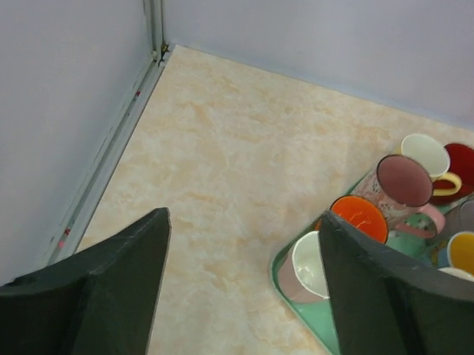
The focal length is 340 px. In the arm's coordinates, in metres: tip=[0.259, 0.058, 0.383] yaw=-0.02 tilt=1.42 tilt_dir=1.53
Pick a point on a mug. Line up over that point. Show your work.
Mug: at (398, 187)
Spot straight below the gripper: (199, 329)
Gap right in the picture ≈ 0.263 m
Gap up in the picture ≈ 0.177 m
Picture right, in the arm's axes = (cos(yaw), sin(yaw)) = (cos(-0.02), sin(-0.02)) = (1.000, -0.020)
Picture up, in the arm's axes = (-sin(yaw), cos(yaw)) = (0.020, 1.000)
Move = gap right * picture right + gap up * picture up = 0.263 * (1.000, -0.020) + 0.177 * (0.020, 1.000) = (0.267, 0.172) m
Target = tip + move = (0.259, 0.058) + (0.267, 0.172) = (0.526, 0.230) m
Length of the move = sqrt(0.267^2 + 0.172^2) = 0.318 m
Lined up before the move (within 0.02 m)? 0.318 >= 0.02, so no
